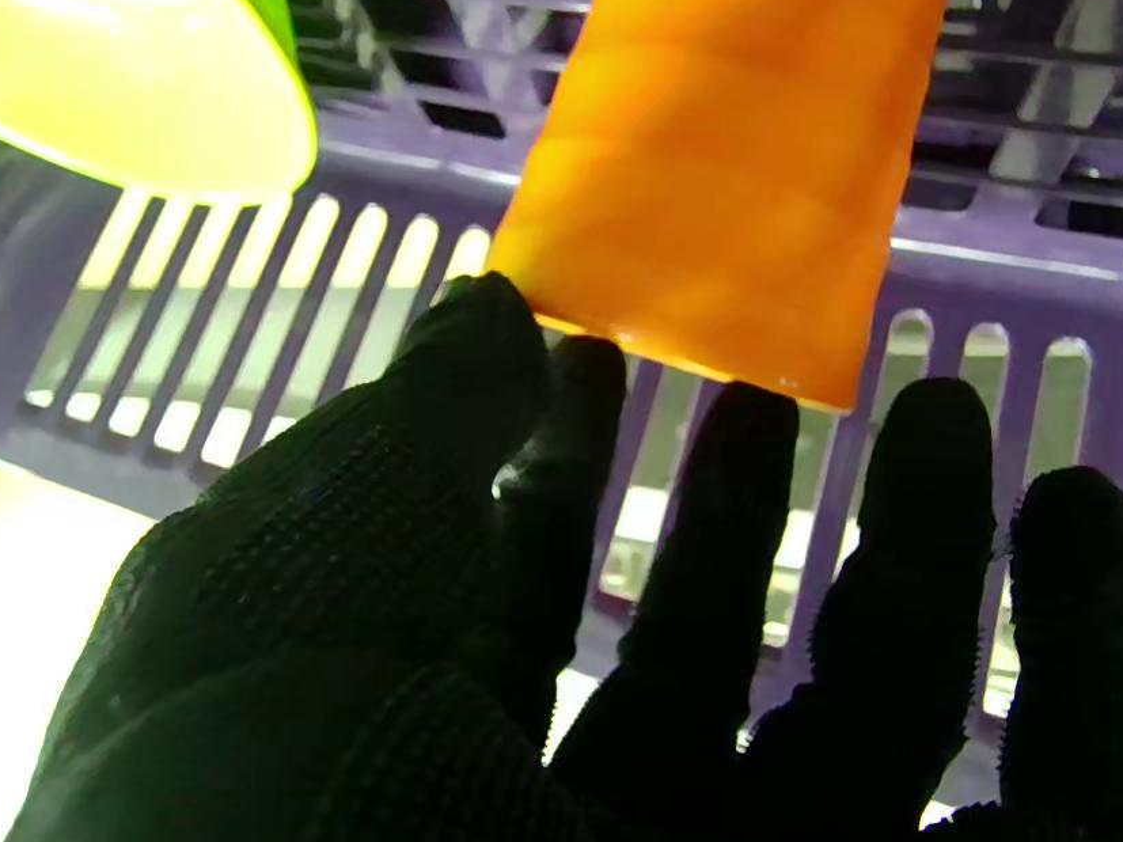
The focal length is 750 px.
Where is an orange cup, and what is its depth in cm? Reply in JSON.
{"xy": [727, 135], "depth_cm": 11.5}
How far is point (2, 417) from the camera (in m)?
0.263
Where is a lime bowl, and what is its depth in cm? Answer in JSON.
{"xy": [35, 27], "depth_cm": 20.3}
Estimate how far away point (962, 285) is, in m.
0.210
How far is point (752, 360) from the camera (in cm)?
11.6
